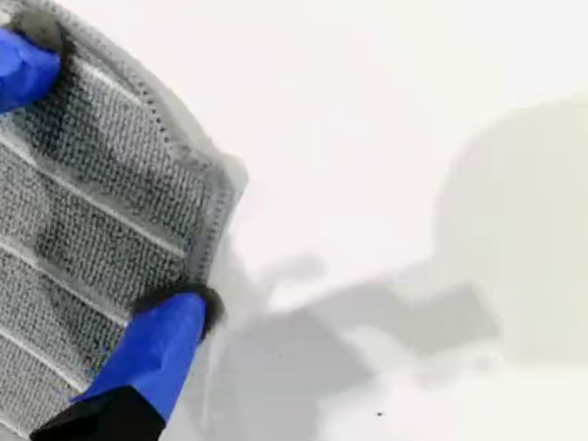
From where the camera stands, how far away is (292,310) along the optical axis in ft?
0.461

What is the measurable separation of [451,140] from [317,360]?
0.058m

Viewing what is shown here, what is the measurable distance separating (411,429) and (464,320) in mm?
30

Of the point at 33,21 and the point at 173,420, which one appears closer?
the point at 33,21

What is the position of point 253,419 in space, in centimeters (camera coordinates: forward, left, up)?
(15.4, 1.0, -5.0)

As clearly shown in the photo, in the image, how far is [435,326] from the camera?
0.131 m

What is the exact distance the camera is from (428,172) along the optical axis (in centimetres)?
12.2

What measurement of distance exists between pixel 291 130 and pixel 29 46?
0.176 feet

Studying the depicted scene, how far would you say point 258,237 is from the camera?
0.137 metres

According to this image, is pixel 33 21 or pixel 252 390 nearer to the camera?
pixel 33 21

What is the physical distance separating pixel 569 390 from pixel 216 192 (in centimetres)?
8.2

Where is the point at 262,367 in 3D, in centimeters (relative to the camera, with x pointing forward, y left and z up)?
(14.8, 0.8, -3.5)

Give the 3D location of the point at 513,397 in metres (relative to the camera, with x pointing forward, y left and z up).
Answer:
(0.131, -0.045, -0.036)

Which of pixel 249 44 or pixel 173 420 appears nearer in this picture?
pixel 249 44

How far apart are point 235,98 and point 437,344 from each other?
66mm

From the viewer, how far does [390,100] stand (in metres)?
0.120

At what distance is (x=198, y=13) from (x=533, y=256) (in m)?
0.080

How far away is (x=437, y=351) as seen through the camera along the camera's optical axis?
133 millimetres

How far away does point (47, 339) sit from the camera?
0.156 metres

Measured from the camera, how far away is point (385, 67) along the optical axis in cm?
11.8

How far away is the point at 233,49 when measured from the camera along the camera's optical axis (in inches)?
4.95
